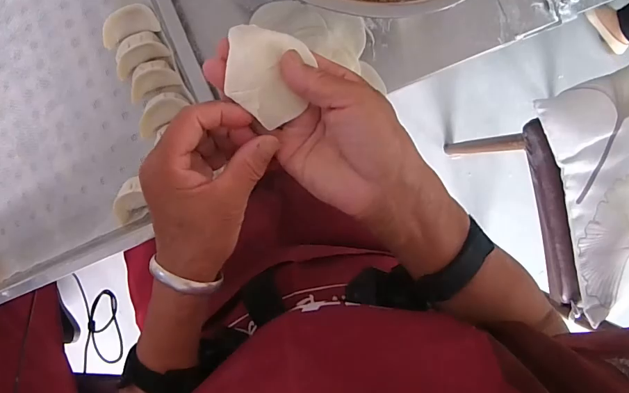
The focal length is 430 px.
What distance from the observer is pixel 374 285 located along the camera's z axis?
12.03 inches

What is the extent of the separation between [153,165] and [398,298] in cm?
19.2

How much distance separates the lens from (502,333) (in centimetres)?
26.5

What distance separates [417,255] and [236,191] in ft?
0.418

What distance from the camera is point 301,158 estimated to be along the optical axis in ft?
0.936

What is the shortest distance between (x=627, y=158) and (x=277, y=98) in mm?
610

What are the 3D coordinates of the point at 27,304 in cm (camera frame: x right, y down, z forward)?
(-42.3, 17.1, 52.3)

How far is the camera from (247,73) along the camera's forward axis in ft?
0.854

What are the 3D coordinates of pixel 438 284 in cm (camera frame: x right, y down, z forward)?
(8.9, 6.3, 29.6)

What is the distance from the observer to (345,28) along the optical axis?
15.26 inches

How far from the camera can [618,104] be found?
1.859 ft

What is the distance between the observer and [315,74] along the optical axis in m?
0.263

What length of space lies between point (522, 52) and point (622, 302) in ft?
2.414

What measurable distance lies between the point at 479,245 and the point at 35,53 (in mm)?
454

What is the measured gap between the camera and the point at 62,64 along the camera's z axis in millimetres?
367

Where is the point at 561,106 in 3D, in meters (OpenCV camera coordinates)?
(0.393, -0.133, 0.587)

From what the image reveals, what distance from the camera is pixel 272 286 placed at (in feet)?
1.229
